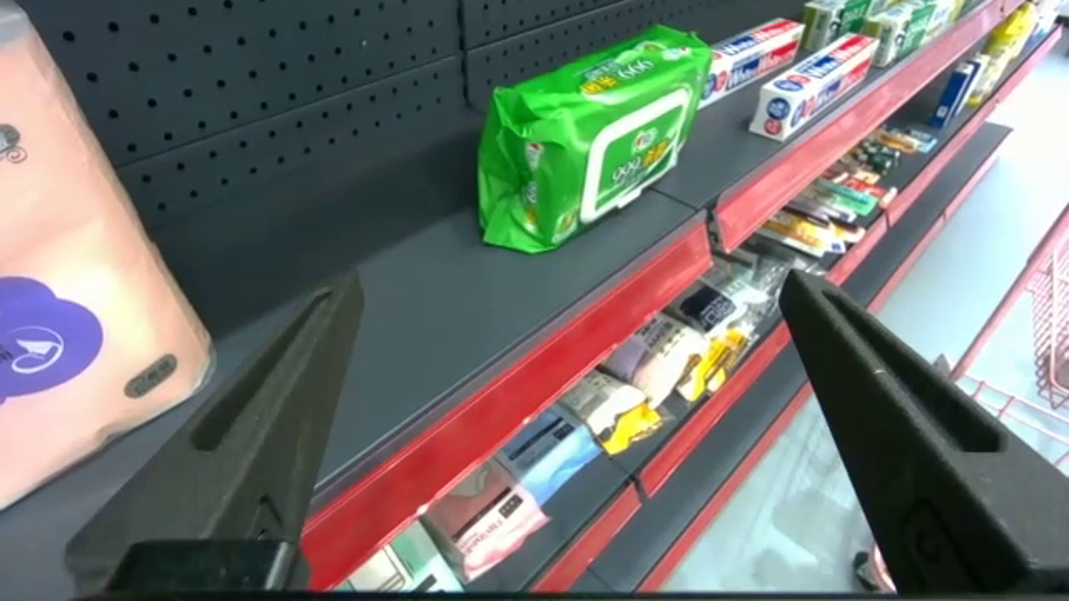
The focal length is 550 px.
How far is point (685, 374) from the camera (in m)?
0.80
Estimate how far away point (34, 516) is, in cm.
26.8
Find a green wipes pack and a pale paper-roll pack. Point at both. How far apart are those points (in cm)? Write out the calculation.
Green wipes pack: pixel (585, 134), depth ~ 34.7 cm
Pale paper-roll pack: pixel (67, 301), depth ~ 24.4 cm
Offset in the image plane ~ 26.4 cm
Depth offset = 34.7 - 24.4 = 10.3 cm
Distance = sqrt(offset in the image plane**2 + depth offset**2) = sqrt(26.4**2 + 10.3**2) = 28.3 cm
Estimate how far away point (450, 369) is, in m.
0.32
